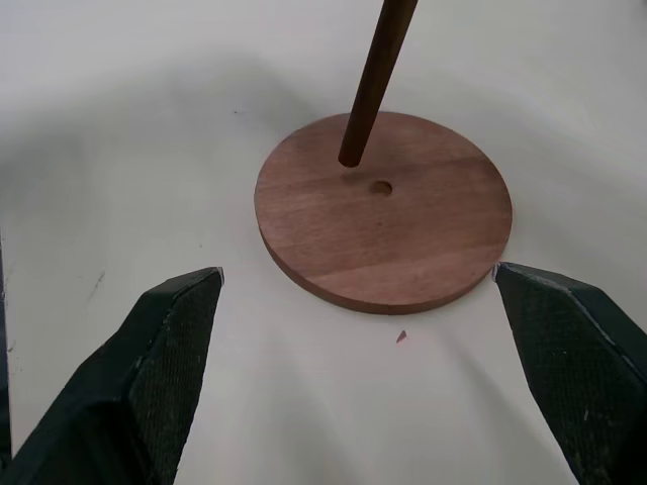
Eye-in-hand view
1. Which one is farther, camera-wise: the point at x=165, y=430 or the point at x=52, y=338? Format: JSON
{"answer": "point at x=52, y=338"}
2. What distance separates the point at x=83, y=255 from the point at x=207, y=115, in cm? Format: JSON
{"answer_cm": 12.6}
3. If you measured straight from the point at x=165, y=430 to the point at x=52, y=338 with a ruler, what would you get, in cm? Format: JSON
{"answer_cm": 15.5}
